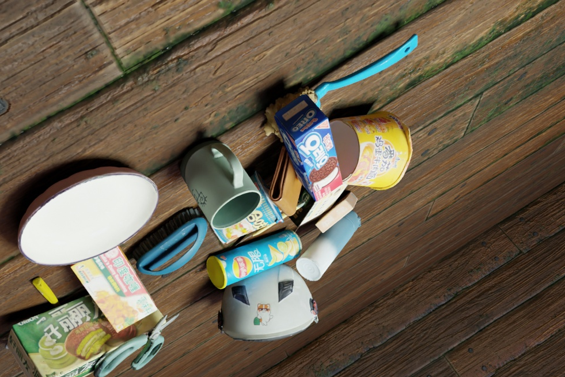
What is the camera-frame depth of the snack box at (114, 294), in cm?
85.2
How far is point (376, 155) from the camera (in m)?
0.851
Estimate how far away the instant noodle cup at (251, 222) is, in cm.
90.1
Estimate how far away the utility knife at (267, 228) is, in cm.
106.3
